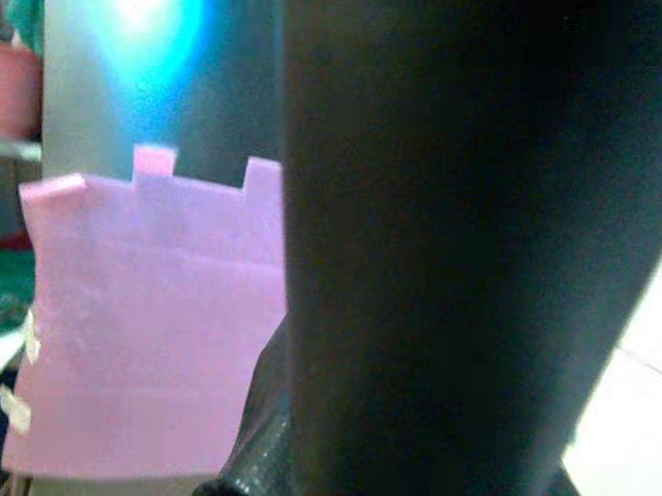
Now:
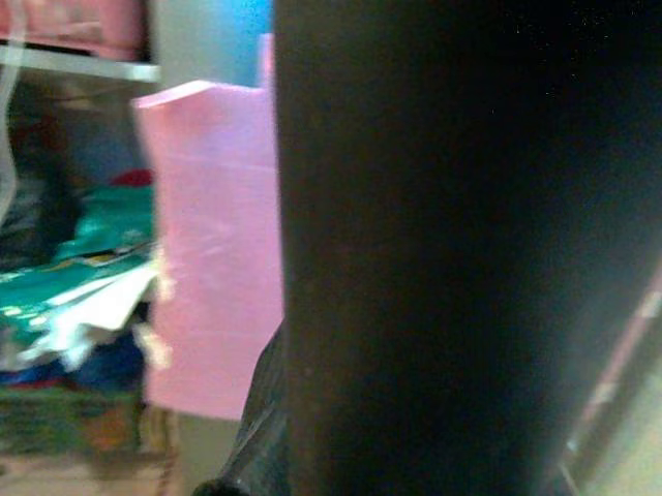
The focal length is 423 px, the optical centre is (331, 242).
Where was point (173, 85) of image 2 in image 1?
[55, 176]
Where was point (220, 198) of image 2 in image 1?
[92, 270]
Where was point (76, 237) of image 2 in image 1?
out of view
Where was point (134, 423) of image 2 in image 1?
out of view
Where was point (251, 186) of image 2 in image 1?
[121, 260]
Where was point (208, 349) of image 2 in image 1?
[71, 409]
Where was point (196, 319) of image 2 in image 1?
[60, 380]
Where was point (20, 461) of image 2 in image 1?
out of view
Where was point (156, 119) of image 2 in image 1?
[36, 203]
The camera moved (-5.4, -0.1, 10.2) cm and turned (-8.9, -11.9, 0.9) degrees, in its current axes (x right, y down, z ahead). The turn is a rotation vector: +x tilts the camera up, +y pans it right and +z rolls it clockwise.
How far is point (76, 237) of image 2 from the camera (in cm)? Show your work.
In image 1: out of view, so can't triangulate
Depth ≈ 70.1 cm
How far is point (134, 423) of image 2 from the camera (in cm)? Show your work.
In image 1: out of view, so can't triangulate
Depth ≈ 80.2 cm
